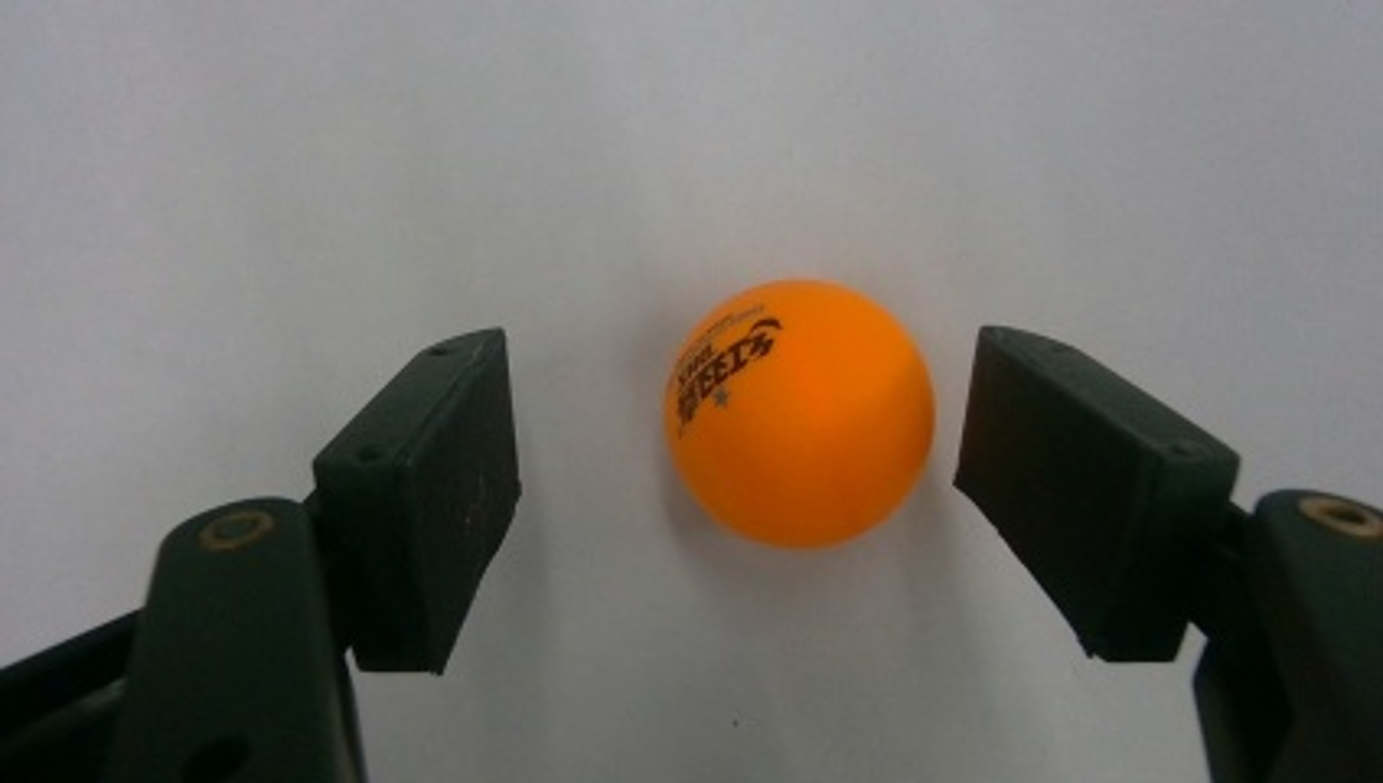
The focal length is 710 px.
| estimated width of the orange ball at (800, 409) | 0.038 metres |
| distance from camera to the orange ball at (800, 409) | 0.092 metres |
